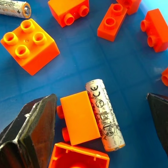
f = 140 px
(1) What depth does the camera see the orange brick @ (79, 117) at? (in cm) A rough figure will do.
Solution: It's about 9 cm away.
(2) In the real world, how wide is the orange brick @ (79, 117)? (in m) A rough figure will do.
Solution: Approximately 0.02 m.
